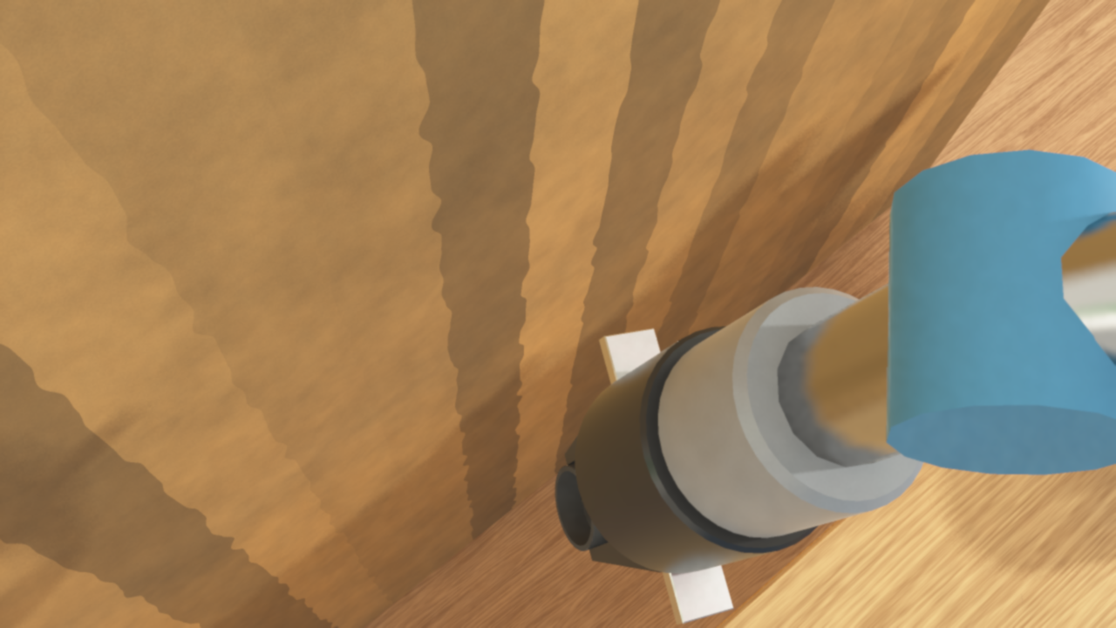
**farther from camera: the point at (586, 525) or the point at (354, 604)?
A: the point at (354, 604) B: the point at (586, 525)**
A

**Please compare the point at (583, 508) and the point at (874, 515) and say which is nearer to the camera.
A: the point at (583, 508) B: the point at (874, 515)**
A

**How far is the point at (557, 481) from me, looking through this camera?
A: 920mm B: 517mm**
B

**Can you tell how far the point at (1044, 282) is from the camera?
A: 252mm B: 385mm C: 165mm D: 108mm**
A

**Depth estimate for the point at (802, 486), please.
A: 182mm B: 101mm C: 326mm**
C

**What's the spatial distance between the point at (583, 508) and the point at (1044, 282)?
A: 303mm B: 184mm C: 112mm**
A

